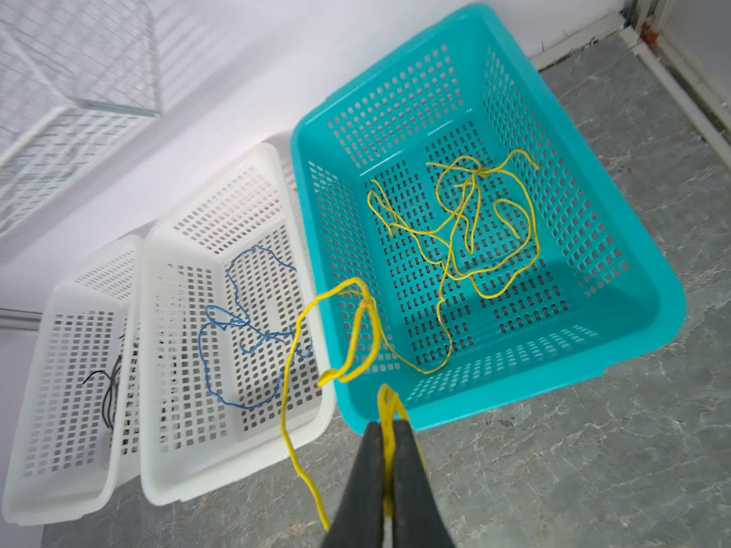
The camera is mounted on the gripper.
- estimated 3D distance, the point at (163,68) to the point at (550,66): 45.6 centimeters
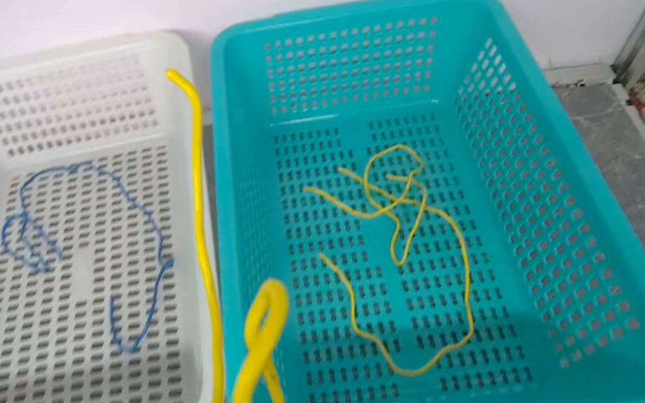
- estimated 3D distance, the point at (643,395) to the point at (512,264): 14.7 centimeters
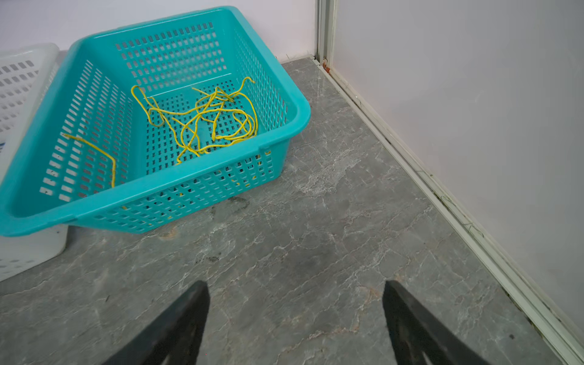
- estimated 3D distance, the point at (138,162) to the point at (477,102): 43.8 centimeters
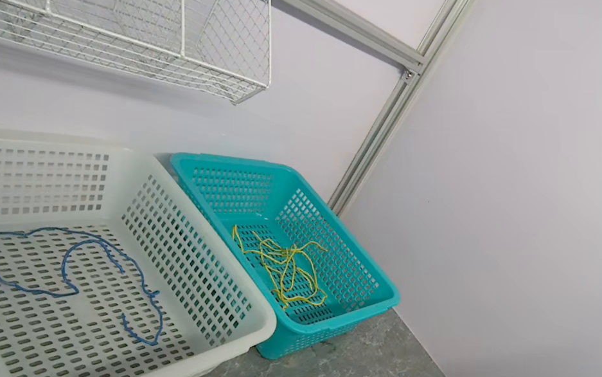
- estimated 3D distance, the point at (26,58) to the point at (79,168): 12.8 centimeters
